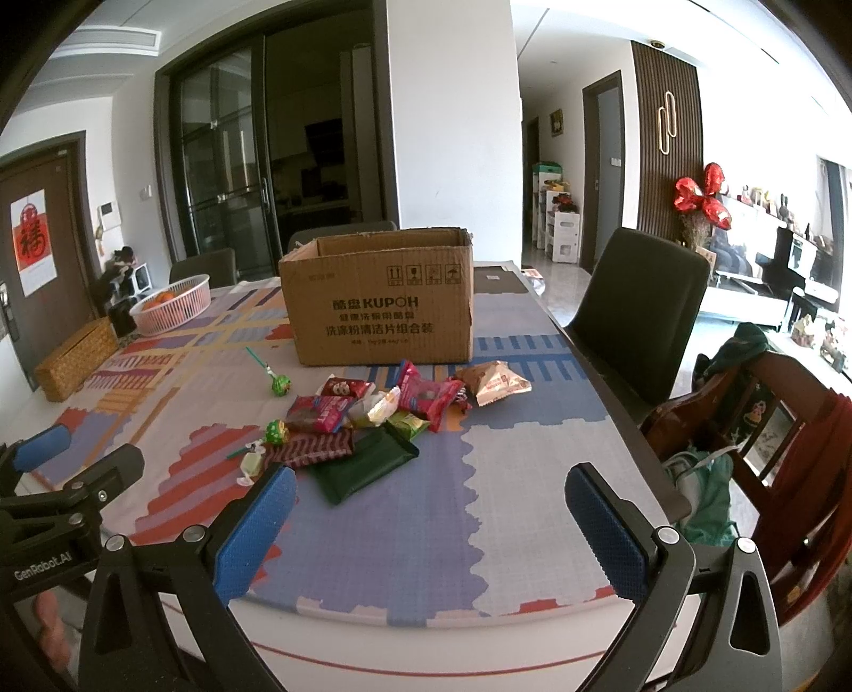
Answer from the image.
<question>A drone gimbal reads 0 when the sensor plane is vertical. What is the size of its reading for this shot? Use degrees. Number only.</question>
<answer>29</answer>
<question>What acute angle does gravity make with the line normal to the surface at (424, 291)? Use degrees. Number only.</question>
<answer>89</answer>
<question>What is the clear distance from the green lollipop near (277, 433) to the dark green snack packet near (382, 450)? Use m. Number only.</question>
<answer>0.05</answer>
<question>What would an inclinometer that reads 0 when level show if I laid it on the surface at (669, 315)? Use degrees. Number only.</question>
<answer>72</answer>
